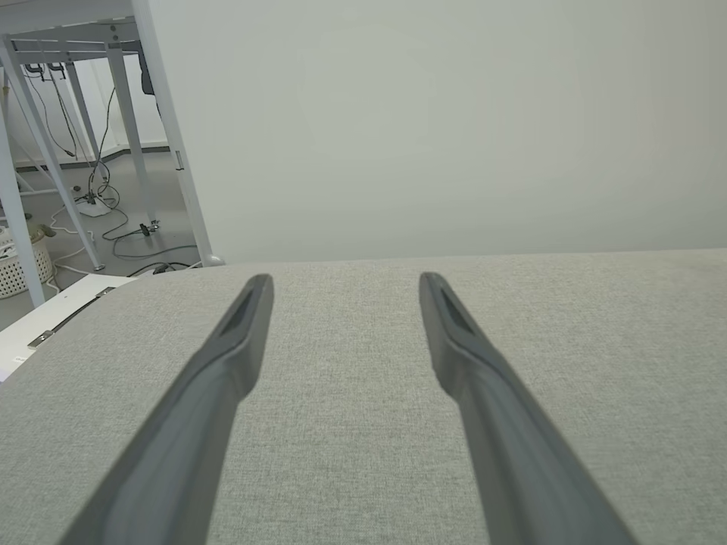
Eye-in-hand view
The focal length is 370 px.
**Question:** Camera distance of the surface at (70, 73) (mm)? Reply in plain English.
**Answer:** I'd estimate 1816 mm.

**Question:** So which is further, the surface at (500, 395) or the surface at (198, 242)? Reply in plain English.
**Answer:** Looks like the surface at (198, 242).

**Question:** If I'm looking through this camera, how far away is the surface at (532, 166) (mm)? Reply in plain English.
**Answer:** It's 600 mm away.

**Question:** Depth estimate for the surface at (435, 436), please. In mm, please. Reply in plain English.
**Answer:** I'd estimate 235 mm.

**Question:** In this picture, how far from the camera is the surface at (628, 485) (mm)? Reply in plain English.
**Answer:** Approximately 208 mm.

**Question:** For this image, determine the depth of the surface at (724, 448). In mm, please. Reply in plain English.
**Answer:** Maybe 222 mm.

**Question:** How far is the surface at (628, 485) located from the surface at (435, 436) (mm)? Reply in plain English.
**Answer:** Just about 103 mm.

